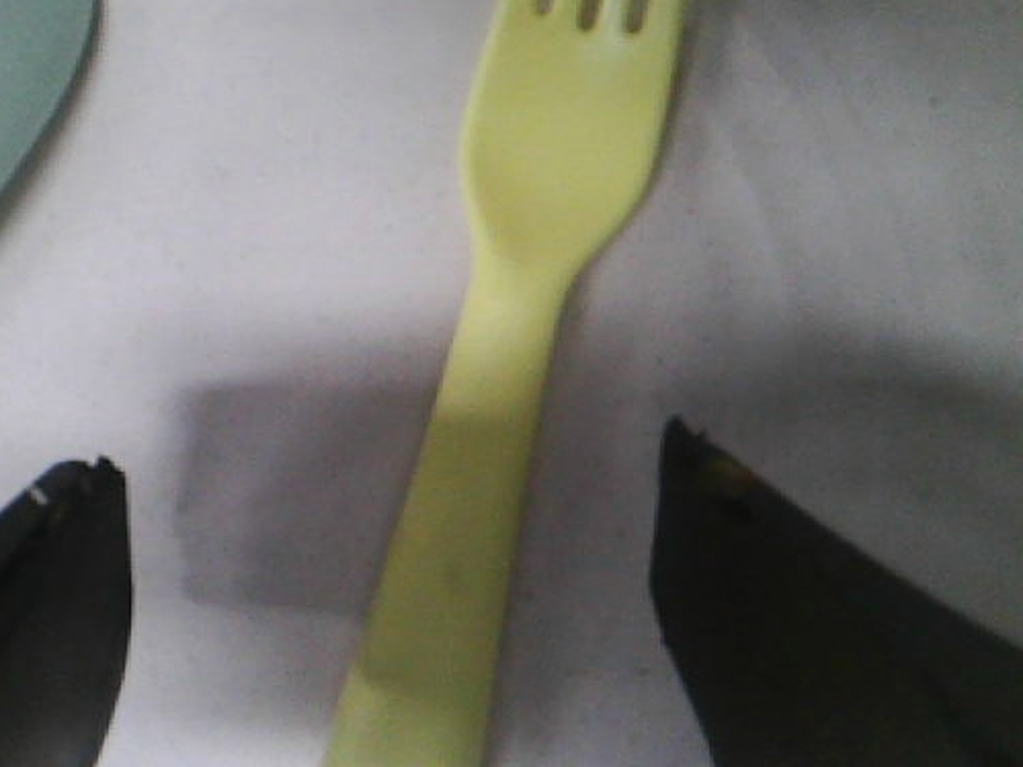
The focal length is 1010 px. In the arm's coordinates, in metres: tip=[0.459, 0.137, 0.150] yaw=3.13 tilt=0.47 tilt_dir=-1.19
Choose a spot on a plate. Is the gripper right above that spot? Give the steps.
Plate: pixel (210, 300)
Where the gripper would land: (416, 500)
Gap right in the image ~ -0.031 m
Gap up in the image ~ 0.028 m
Image right, in the arm's axes = (cos(yaw), sin(yaw)) = (cos(3.13), sin(3.13)) = (-1.000, 0.012)
Image up, in the arm's axes = (-sin(yaw), cos(yaw)) = (-0.012, -1.000)
Move = gap right * image right + gap up * image up = -0.031 * (-1.000, 0.012) + 0.028 * (-0.012, -1.000) = (0.031, -0.028) m
New position = tip + move = (0.459, 0.137) + (0.031, -0.028) = (0.490, 0.109) m
Distance to move = sqrt(0.031**2 + (-0.028)**2) = 0.042 m
Lined up (within 0.02 m)? 0.042 >= 0.02, so no
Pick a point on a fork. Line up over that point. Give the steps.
Fork: pixel (579, 64)
Where the gripper would land: (416, 500)
Gap right in the image ~ 0.023 m
Gap up in the image ~ 0.057 m
Image right, in the arm's axes = (cos(yaw), sin(yaw)) = (cos(3.13), sin(3.13)) = (-1.000, 0.012)
Image up, in the arm's axes = (-sin(yaw), cos(yaw)) = (-0.012, -1.000)
Move = gap right * image right + gap up * image up = 0.023 * (-1.000, 0.012) + 0.057 * (-0.012, -1.000) = (-0.024, -0.057) m
New position = tip + move = (0.459, 0.137) + (-0.024, -0.057) = (0.435, 0.080) m
Distance to move = sqrt((-0.024)**2 + (-0.057)**2) = 0.062 m
Lined up to begin with (within 0.02 m)? 0.062 >= 0.02, so no
